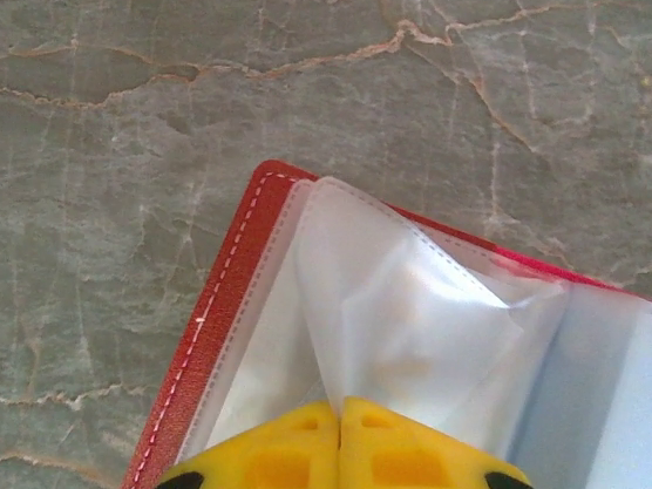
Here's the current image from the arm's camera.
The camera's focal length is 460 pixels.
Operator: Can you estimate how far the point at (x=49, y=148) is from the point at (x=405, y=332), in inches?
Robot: Measured in 3D, the distance from the point at (x=405, y=332) to the point at (x=49, y=148) is 4.1 in.
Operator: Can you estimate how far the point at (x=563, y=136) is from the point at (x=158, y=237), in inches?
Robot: Measured in 3D, the distance from the point at (x=158, y=237) to the point at (x=563, y=136) is 4.0 in.
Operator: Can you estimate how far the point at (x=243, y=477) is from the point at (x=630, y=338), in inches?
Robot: Measured in 3D, the distance from the point at (x=630, y=338) to the point at (x=243, y=477) is 3.3 in.
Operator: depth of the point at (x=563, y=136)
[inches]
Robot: From the viewpoint of this photo, the point at (x=563, y=136) is 4.2 in away.
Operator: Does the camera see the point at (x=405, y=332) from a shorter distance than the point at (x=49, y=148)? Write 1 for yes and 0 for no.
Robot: 1
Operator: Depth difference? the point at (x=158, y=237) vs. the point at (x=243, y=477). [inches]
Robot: The front-to-back separation from the point at (x=243, y=477) back to the point at (x=158, y=237) is 1.9 in.
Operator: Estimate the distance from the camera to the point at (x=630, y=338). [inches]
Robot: In this image, the depth of the point at (x=630, y=338) is roughly 3.7 in.
